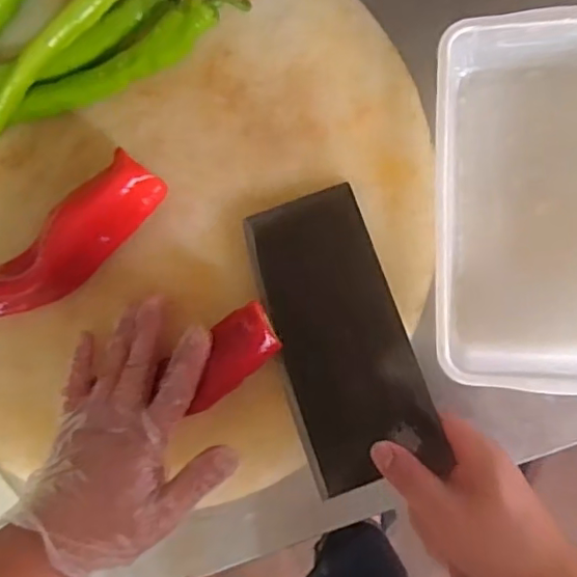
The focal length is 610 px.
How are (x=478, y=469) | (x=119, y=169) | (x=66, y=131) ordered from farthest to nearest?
(x=66, y=131), (x=119, y=169), (x=478, y=469)

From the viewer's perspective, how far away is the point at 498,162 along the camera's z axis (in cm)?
47.9

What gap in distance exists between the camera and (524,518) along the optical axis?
1.229 feet

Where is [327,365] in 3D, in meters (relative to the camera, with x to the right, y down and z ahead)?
(0.030, 0.056, 0.447)

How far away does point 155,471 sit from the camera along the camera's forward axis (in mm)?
435

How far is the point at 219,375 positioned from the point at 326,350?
7.9 cm

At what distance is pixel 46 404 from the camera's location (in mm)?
517

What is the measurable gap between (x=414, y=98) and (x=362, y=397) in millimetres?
228

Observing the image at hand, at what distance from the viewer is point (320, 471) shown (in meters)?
0.44

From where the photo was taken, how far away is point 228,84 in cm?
47.4

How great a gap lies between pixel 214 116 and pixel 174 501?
28.5 cm

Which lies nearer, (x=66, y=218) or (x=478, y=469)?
(x=478, y=469)

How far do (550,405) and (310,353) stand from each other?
0.21 metres

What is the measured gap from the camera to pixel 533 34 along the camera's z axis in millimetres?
413

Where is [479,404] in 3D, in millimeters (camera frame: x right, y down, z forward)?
(160, 96, 499)

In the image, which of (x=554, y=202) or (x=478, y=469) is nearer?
(x=478, y=469)

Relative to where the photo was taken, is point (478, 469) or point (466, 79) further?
point (466, 79)

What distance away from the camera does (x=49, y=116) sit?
1.622 feet

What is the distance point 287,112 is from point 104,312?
213 millimetres

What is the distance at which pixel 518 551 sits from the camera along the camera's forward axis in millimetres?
370

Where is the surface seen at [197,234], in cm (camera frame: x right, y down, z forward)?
(-7.1, -4.4, 48.3)

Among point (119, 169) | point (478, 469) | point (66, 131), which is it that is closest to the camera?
point (478, 469)

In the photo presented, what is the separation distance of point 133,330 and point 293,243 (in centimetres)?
13.9
